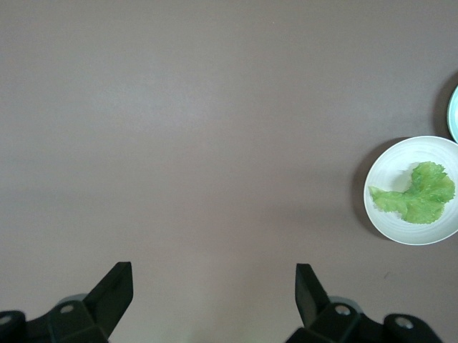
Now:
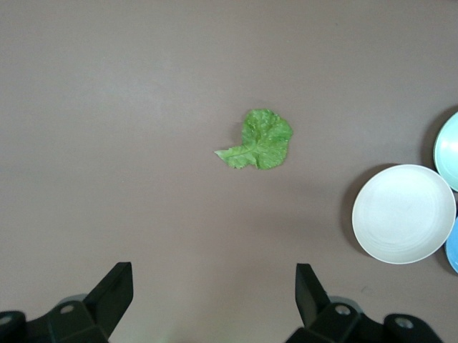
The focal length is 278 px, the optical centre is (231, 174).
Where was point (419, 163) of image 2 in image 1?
[433, 133]
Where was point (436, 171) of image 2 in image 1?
[453, 140]
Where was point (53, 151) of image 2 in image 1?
[54, 164]
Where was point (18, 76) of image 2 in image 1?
[14, 95]
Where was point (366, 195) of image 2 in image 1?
[376, 174]
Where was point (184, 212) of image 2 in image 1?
[189, 212]
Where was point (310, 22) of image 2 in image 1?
out of view
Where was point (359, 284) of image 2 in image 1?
[381, 269]
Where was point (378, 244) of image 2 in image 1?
[396, 225]
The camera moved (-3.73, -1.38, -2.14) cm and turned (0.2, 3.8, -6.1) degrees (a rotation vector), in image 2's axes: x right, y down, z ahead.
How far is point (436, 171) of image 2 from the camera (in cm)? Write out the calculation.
Match in image 1: (453, 140)
Lens distortion: small
Corrected for the turn = (453, 140) rotated by (-0.2, -3.8, 6.1) degrees = (426, 164)
Parallax in x = 426 − 436 = -10 px
Pixels from centre = 426 − 231 = 195 px
Depth = (focal length × move right − pixels from centre × move ahead) ÷ parallax = (278 × (-3.73) − 195 × (-2.14)) ÷ (-10) = (-1036.94 − (-417.3)) ÷ (-10) = -619.64 ÷ (-10) = 62.0 cm
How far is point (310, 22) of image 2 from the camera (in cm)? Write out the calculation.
Match in image 1: out of view, so can't triangulate
Estimated depth ≈ 57.6 cm
